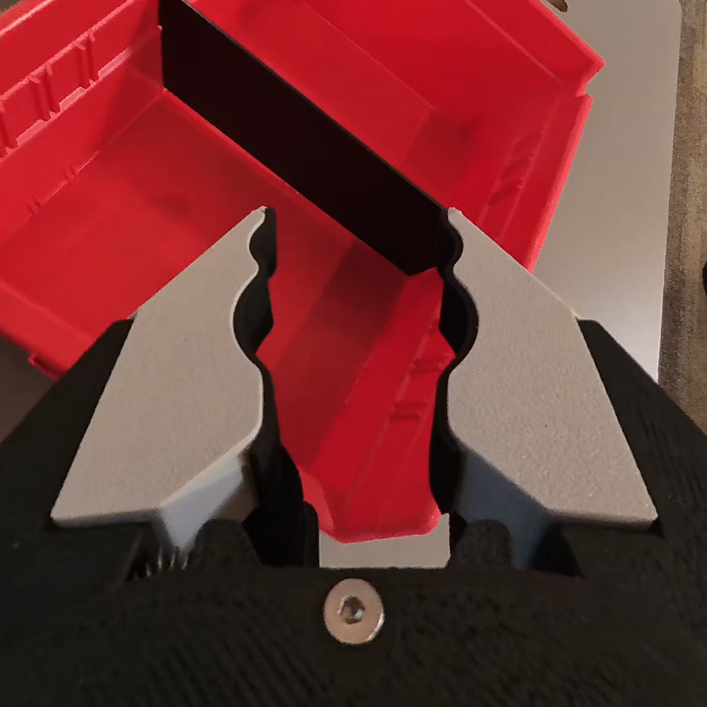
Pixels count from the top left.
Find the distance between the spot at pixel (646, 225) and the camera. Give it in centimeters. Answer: 42.5 centimeters
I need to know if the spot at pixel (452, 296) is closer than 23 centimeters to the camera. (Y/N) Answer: Y
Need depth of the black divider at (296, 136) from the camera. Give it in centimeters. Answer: 24.1 centimeters
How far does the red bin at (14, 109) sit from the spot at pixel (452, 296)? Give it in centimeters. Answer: 18.1 centimeters
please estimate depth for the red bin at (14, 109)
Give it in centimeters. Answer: 17.6 centimeters
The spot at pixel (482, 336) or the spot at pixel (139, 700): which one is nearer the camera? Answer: The spot at pixel (139, 700)
